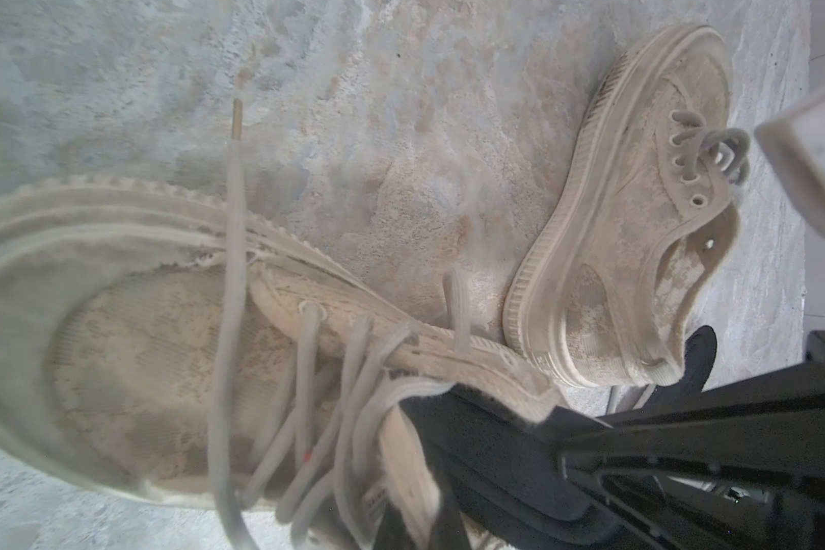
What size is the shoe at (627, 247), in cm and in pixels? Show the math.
Actual size ≈ 22.4 cm
Endpoints: (574, 385), (713, 30)
Apparent size = sqrt((713 - 574)^2 + (385 - 30)^2) = 381 px
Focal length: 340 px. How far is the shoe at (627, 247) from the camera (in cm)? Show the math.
Distance from the camera = focal length * actual size / apparent size = 340 * 22.4 / 381 = 20.0 cm
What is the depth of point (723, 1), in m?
0.315
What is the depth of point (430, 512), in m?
0.073
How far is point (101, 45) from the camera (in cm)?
12.4
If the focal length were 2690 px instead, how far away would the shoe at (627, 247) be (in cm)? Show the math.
Distance from the camera = focal length * actual size / apparent size = 2690 * 22.4 / 381 = 158.2 cm
